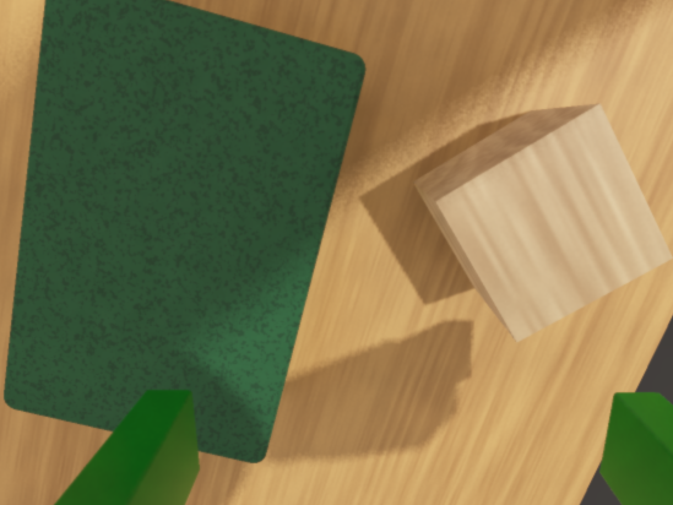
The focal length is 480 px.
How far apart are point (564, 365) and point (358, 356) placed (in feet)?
0.21

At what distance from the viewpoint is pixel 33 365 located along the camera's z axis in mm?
120

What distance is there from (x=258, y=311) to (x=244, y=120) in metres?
0.04

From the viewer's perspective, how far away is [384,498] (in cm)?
16.3

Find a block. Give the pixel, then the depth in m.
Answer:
[544,216], 0.100 m

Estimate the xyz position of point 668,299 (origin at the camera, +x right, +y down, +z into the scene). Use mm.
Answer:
(101, 14, 143)

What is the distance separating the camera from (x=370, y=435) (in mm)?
157

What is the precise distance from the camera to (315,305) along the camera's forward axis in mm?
147

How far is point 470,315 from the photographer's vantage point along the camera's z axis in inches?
5.75

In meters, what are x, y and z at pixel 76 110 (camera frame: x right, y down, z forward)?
(-0.056, -0.031, 0.105)

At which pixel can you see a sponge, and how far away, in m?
[171,210], 0.110 m

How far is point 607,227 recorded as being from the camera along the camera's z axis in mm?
100

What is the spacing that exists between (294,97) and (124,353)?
0.243 ft

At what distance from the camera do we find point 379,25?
0.414 feet

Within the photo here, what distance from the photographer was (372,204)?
0.453 feet
